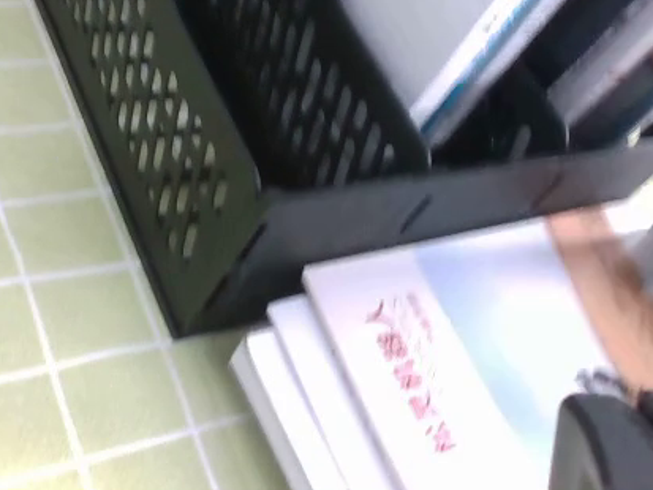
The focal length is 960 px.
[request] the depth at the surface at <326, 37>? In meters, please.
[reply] 0.431 m
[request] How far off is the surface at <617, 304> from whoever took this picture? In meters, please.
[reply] 0.471 m
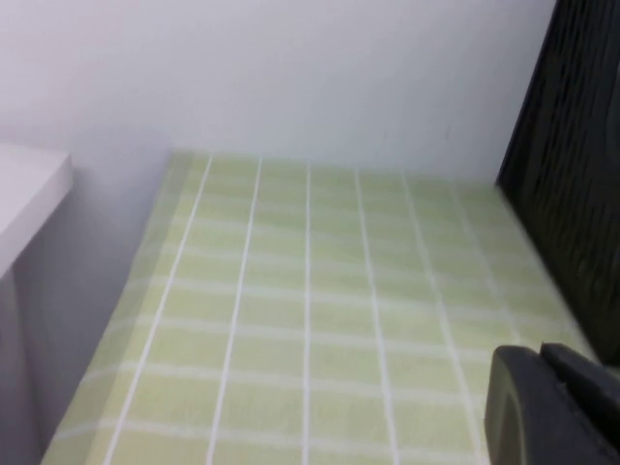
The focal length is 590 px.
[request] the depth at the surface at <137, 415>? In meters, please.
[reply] 0.311 m
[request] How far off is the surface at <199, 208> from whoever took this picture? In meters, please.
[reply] 0.491 m
